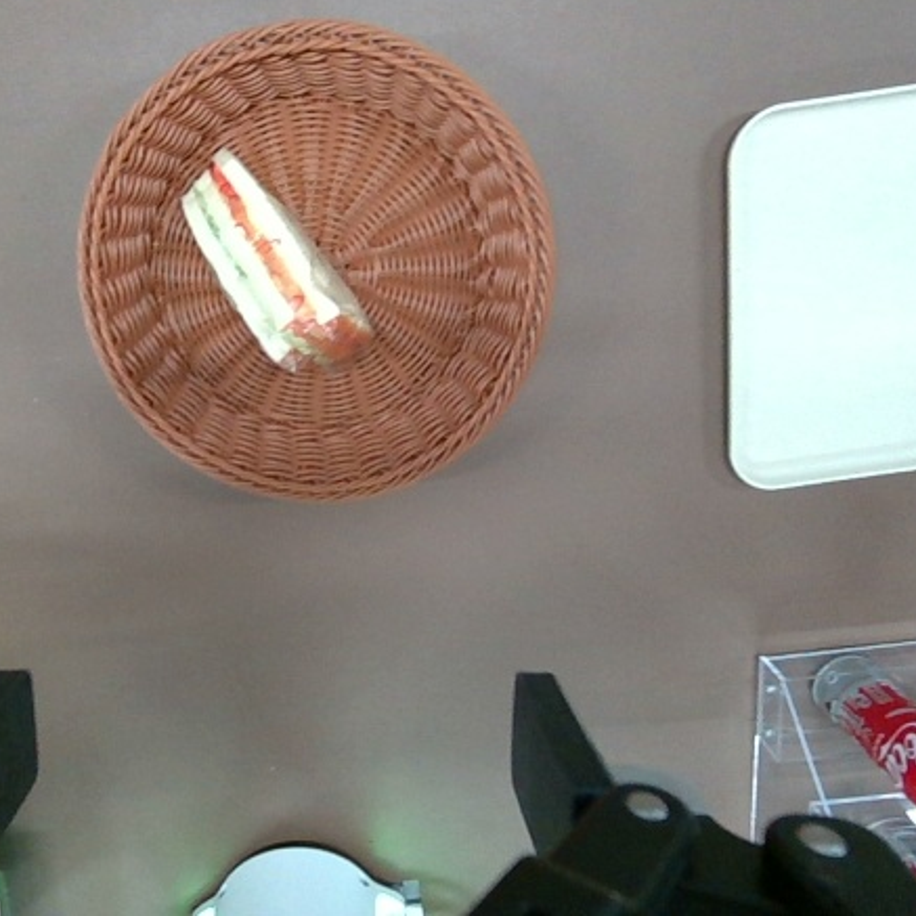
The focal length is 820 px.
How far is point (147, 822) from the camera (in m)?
0.69
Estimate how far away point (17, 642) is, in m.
0.64
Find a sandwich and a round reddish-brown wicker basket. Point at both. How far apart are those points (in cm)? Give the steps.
Sandwich: pixel (275, 267), depth ≈ 45.2 cm
Round reddish-brown wicker basket: pixel (441, 330), depth ≈ 55.2 cm
Gap in the image plane ≈ 10.7 cm
Depth gap = 55.2 - 45.2 = 10.0 cm
Distance = √(gap in the image plane² + depth gap²) = √(10.7² + 10.0²) = 14.6 cm
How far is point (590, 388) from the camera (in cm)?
57.8
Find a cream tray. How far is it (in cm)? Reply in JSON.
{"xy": [870, 288], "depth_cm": 55.6}
